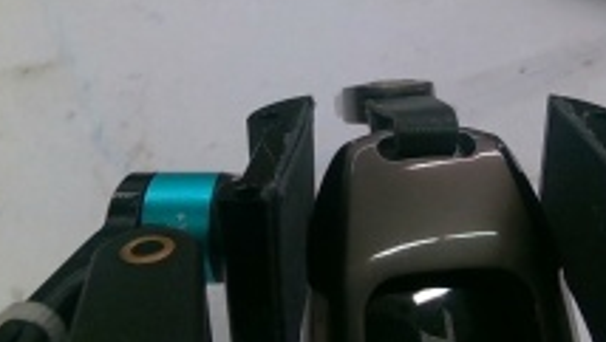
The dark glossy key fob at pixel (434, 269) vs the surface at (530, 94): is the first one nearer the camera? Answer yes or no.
Yes.
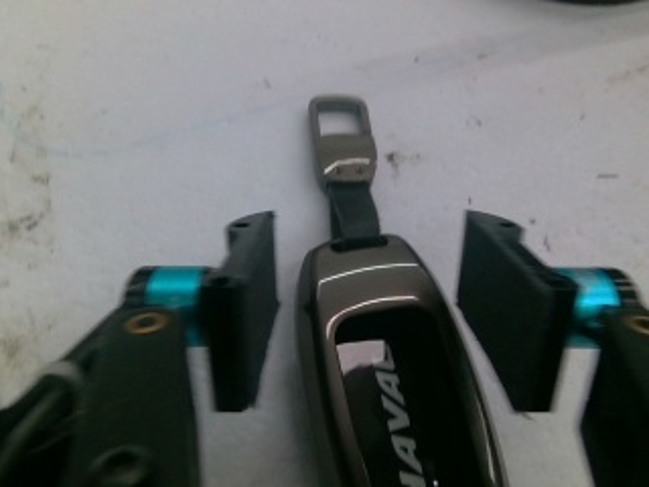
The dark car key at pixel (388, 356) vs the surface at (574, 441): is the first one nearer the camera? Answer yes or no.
Yes.
